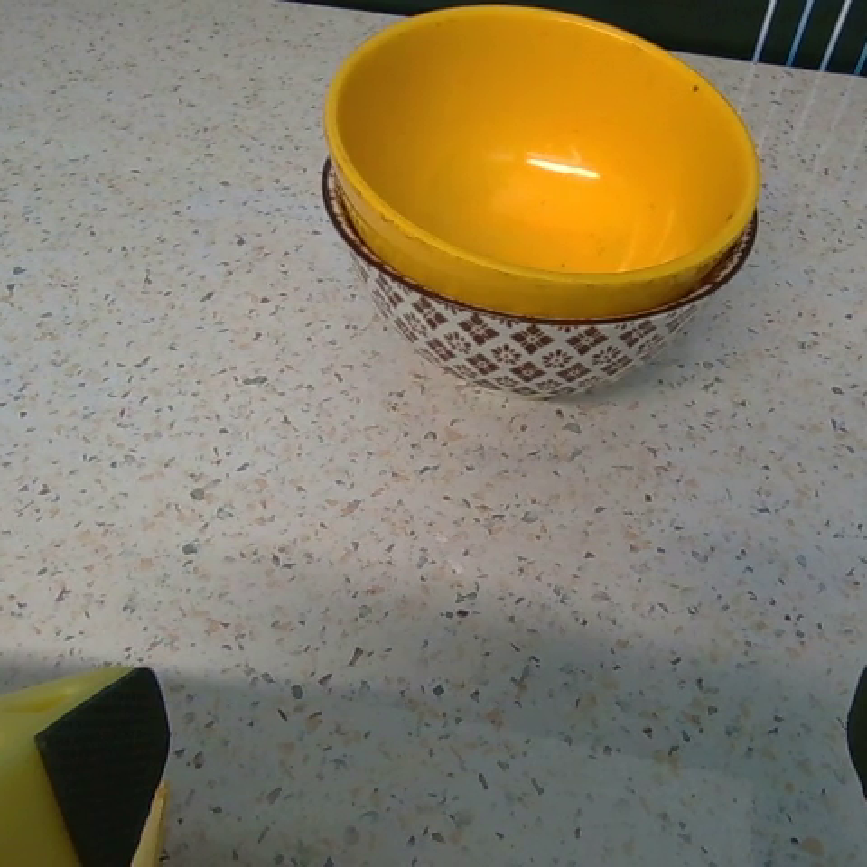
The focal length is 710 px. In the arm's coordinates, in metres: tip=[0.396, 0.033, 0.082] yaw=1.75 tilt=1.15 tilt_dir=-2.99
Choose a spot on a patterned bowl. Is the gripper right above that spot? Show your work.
Patterned bowl: at (513, 347)
Going straight down, the gripper lands at: (489, 824)
Offset right in the image ≈ 0.003 m
Offset up in the image ≈ 0.093 m
Image right, in the arm's axes = (cos(yaw), sin(yaw)) = (cos(1.75), sin(1.75)) = (-0.178, 0.984)
Image up, in the arm's axes = (-sin(yaw), cos(yaw)) = (-0.984, -0.178)
Move = offset right × image right + offset up × image up = 0.003 × (-0.178, 0.984) + 0.093 × (-0.984, -0.178) = (-0.092, -0.014) m
Target = tip + move = (0.396, 0.033) + (-0.092, -0.014) = (0.304, 0.019) m
Length of the move = √((-0.092)² + (-0.014)²) = 0.093 m
Lined up (within 0.02 m)? 0.093 ≥ 0.02, so no
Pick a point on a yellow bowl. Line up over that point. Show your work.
Yellow bowl: at (540, 154)
Going straight down, the gripper lands at: (489, 824)
Offset right in the image ≈ 0.012 m
Offset up in the image ≈ 0.180 m
Image right, in the arm's axes = (cos(yaw), sin(yaw)) = (cos(1.75), sin(1.75)) = (-0.178, 0.984)
Image up, in the arm's axes = (-sin(yaw), cos(yaw)) = (-0.984, -0.178)
Move = offset right × image right + offset up × image up = 0.012 × (-0.178, 0.984) + 0.180 × (-0.984, -0.178) = (-0.179, -0.020) m
Target = tip + move = (0.396, 0.033) + (-0.179, -0.020) = (0.217, 0.013) m
Length of the move = √((-0.179)² + (-0.020)²) = 0.180 m
Lined up to begin with (within 0.02 m)? 0.180 ≥ 0.02, so no
